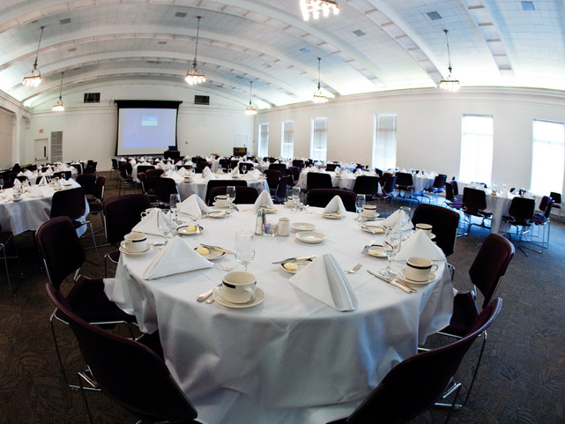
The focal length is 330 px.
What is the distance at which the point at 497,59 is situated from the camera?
9.52m

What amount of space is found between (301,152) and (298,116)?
2.09 meters

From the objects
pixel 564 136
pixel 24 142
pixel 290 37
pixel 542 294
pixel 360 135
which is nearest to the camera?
pixel 542 294

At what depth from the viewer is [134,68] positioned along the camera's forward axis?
53.9ft

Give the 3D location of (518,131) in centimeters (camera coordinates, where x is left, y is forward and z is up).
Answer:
(-715, 1043, 244)

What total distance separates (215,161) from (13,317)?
38.9 ft

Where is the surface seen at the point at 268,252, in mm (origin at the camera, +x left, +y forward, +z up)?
(93, 2039, -253)

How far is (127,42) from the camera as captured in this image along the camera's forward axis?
1267 centimetres

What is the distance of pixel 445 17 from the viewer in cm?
833

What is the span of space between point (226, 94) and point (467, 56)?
14.8 meters

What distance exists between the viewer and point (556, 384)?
2.52 meters

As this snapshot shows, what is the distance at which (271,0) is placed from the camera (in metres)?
8.91

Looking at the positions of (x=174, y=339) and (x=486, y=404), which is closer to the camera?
(x=174, y=339)

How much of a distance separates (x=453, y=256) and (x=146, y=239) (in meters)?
4.75

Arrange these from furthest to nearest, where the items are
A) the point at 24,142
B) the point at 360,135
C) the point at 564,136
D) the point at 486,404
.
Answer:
the point at 24,142 > the point at 360,135 > the point at 564,136 > the point at 486,404

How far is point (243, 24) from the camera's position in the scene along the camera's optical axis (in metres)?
10.8

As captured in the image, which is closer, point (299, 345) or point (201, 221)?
point (299, 345)

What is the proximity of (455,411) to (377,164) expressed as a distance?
1336 cm

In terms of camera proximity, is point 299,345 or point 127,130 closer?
point 299,345

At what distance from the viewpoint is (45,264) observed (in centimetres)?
192

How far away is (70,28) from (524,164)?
14687 mm

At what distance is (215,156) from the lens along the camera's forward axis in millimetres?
17555

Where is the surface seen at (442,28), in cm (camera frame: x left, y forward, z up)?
(-417, 890, 483)
